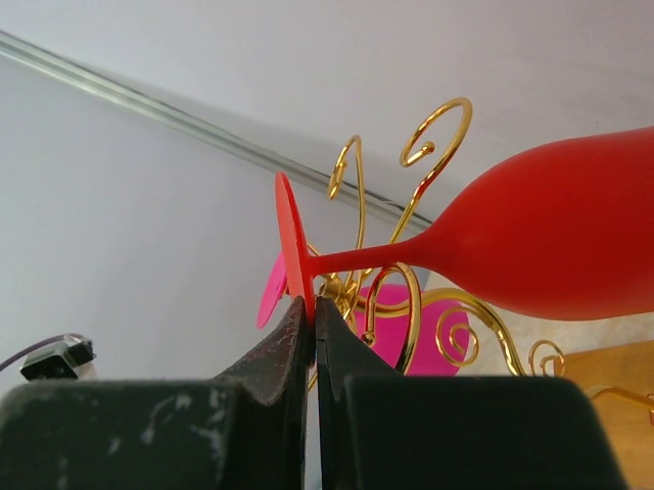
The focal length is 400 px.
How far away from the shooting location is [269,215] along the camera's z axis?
79.8 centimetres

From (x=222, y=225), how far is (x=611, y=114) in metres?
0.65

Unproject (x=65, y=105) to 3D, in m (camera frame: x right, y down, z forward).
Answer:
(-0.467, -0.256, 0.708)

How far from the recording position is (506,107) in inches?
12.32

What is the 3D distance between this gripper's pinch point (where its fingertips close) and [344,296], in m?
0.10

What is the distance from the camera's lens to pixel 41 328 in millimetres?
727

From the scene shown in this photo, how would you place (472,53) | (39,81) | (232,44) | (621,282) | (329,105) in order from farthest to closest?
(39,81), (329,105), (232,44), (472,53), (621,282)

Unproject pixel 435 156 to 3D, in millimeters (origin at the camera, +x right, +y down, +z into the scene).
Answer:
(131, -111, 482)

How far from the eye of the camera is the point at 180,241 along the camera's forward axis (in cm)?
76.7

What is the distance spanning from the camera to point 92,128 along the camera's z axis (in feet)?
2.36

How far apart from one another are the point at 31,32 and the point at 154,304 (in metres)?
0.48

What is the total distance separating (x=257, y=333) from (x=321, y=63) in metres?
0.58

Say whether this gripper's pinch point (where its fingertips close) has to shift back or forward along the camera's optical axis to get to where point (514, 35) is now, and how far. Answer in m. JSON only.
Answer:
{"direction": "forward", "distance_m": 0.083}

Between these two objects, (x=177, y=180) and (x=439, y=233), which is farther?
(x=177, y=180)

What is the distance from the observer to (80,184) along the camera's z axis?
0.72 meters

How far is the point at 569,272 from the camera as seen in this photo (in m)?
0.12

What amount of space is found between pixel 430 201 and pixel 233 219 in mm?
375

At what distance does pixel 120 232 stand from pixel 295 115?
0.43m

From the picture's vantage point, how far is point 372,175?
668mm

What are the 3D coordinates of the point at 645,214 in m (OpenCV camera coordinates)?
(0.091, -0.010, 0.113)

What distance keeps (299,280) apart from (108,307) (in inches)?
29.14

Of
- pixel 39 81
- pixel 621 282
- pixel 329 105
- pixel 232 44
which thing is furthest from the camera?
pixel 39 81

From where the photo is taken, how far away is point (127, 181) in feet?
2.42

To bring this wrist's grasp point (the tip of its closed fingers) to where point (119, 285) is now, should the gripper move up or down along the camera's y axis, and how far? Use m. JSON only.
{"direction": "down", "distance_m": 0.049}

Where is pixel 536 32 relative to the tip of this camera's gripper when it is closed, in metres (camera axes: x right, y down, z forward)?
(0.122, -0.142, 0.073)

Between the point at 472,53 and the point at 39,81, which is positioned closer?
the point at 472,53

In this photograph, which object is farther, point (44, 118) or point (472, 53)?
point (44, 118)
